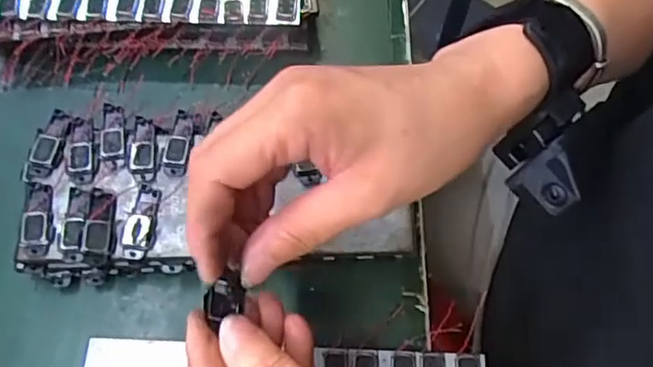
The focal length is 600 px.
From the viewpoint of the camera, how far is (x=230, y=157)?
21.6 cm

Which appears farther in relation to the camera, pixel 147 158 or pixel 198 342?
pixel 147 158

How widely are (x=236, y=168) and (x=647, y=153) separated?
7.80 inches

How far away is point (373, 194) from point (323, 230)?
25mm

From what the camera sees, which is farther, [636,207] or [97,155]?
[97,155]

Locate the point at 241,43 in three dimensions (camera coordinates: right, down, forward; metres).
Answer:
(-0.055, -0.090, 0.385)

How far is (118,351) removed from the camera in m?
0.31

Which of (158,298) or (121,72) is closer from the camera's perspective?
(158,298)

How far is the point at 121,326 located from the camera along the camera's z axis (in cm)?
32.0

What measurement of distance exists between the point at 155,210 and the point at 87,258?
4.0cm

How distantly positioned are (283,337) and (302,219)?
0.178ft

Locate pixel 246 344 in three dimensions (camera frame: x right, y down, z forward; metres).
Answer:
(-0.030, 0.061, 0.228)

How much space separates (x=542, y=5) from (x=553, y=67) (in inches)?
1.09

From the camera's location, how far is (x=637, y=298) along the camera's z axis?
266 mm

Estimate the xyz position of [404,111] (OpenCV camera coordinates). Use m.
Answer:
(0.029, -0.027, 0.226)

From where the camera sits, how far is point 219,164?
0.22m

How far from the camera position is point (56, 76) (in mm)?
375

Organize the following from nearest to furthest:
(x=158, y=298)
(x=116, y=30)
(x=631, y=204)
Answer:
(x=631, y=204) → (x=158, y=298) → (x=116, y=30)

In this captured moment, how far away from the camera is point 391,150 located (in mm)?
224

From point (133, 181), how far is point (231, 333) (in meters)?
0.13

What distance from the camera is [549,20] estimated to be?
258 millimetres

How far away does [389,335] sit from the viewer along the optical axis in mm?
318

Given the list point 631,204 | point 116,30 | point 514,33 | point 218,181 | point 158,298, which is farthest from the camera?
point 116,30
